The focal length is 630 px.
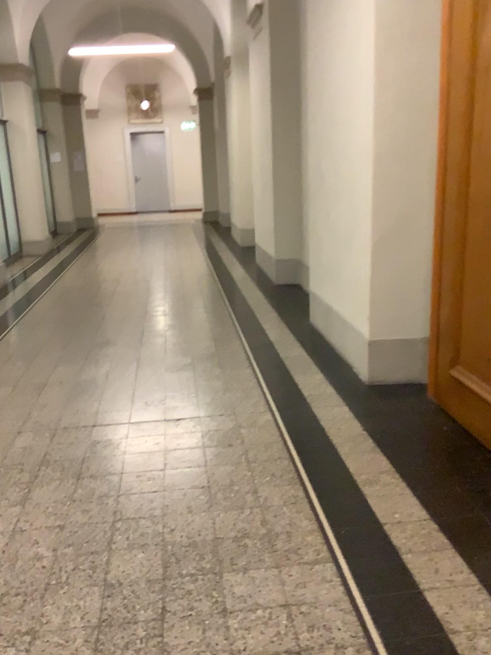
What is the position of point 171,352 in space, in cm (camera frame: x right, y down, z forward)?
(-55, 18, 466)

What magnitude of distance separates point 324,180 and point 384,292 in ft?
3.78

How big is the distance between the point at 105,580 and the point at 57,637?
0.29 m

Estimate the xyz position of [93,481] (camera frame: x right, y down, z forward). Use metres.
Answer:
(-0.69, 0.70, 2.88)

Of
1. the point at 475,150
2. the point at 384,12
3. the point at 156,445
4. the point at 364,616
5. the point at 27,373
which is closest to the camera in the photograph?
the point at 364,616

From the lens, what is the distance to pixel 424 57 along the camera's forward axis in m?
3.41

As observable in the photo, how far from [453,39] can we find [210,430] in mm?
2356

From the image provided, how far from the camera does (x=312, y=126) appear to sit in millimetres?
4665

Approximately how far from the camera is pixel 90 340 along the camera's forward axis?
4.95 meters

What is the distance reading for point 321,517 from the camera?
252 centimetres

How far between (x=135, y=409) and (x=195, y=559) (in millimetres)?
1502

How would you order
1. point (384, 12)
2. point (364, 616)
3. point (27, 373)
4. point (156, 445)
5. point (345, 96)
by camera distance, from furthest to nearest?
point (27, 373), point (345, 96), point (384, 12), point (156, 445), point (364, 616)

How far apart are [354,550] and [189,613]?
65cm

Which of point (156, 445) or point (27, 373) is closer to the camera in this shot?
point (156, 445)

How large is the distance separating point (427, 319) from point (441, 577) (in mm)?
1996

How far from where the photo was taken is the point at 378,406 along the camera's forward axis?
3644 millimetres

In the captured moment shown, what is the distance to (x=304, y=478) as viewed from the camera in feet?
9.31

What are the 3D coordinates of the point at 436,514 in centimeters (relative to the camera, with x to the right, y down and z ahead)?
(75, 74, 252)

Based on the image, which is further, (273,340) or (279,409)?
(273,340)

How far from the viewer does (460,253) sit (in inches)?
125

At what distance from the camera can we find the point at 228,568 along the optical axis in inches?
88.1

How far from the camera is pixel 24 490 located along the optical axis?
2822mm

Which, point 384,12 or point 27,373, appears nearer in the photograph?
point 384,12
